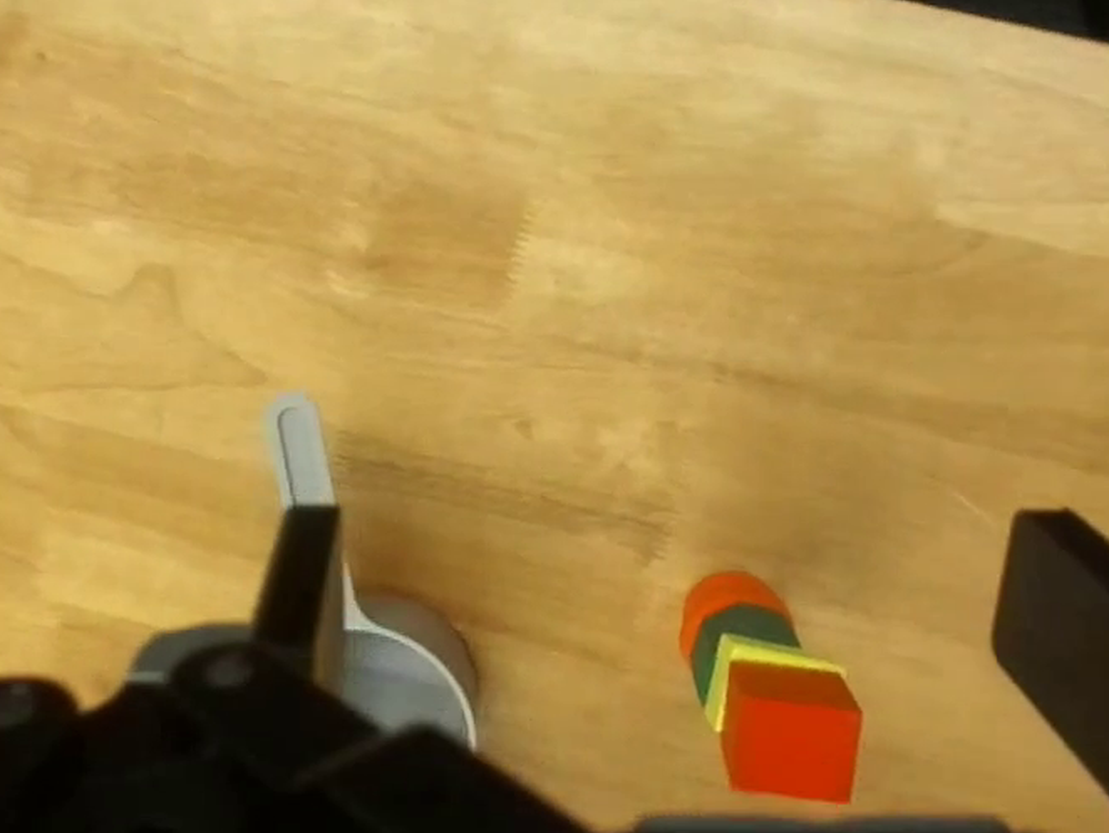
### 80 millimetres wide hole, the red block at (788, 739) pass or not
yes

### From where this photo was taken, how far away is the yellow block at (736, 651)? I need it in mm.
372 millimetres

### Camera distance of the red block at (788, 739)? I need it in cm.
33.9 centimetres

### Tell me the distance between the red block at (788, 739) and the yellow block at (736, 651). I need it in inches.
1.5 inches

